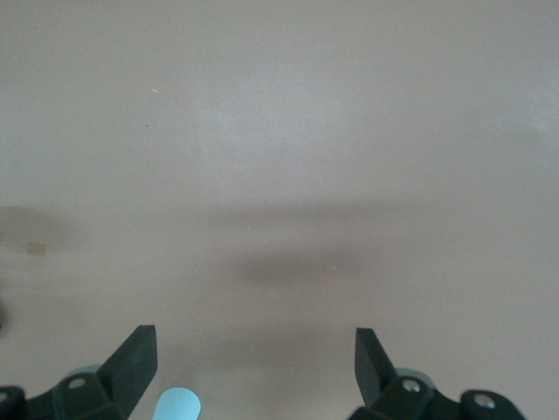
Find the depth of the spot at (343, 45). 511 mm
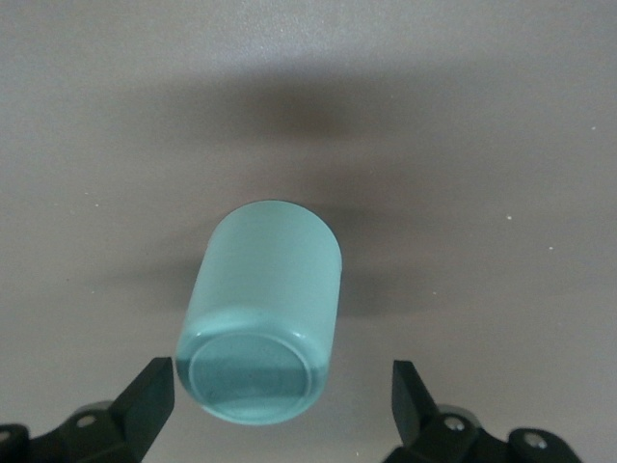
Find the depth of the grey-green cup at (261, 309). 126 mm
